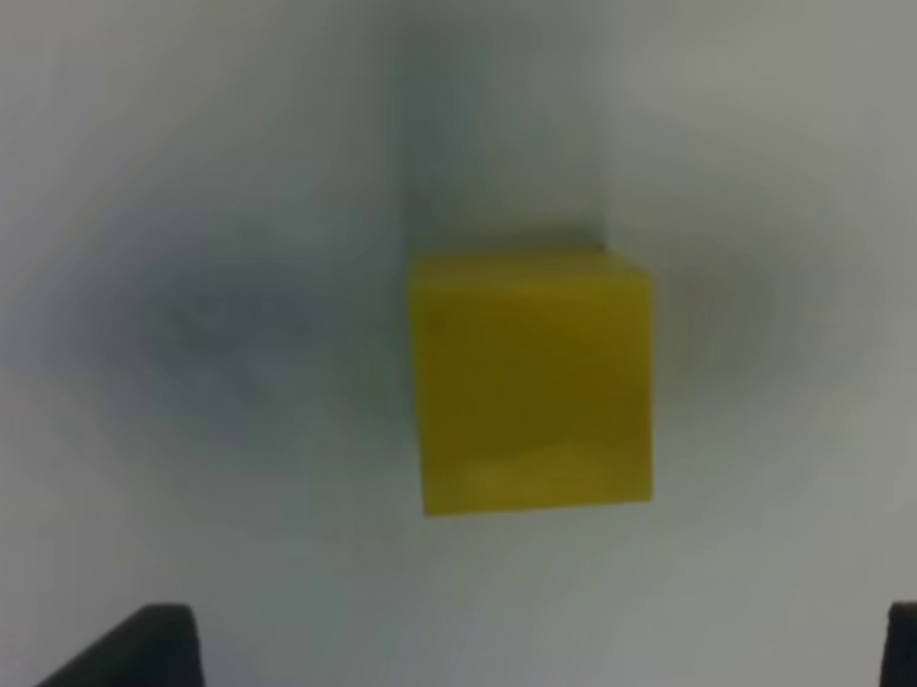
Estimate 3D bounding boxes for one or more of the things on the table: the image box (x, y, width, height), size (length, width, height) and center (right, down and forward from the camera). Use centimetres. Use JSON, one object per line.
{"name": "yellow cube", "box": [409, 252, 243, 263], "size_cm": [4.1, 4.0, 4.2], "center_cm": [1.2, 0.5, 18.6]}

